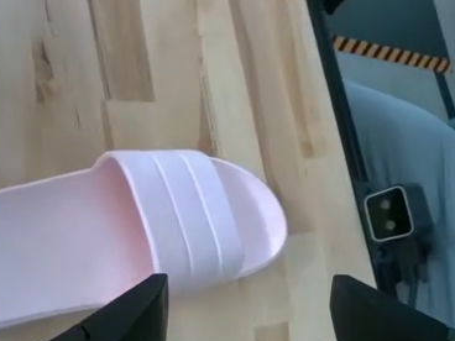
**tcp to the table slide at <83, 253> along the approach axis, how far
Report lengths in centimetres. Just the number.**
13.5

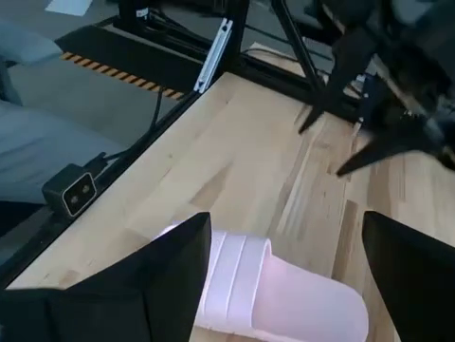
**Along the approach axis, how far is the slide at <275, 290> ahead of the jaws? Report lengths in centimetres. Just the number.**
17.4

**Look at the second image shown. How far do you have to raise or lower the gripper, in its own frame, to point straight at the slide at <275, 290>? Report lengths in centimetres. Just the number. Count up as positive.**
-18.4

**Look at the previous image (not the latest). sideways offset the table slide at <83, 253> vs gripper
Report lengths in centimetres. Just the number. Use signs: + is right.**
-9.8

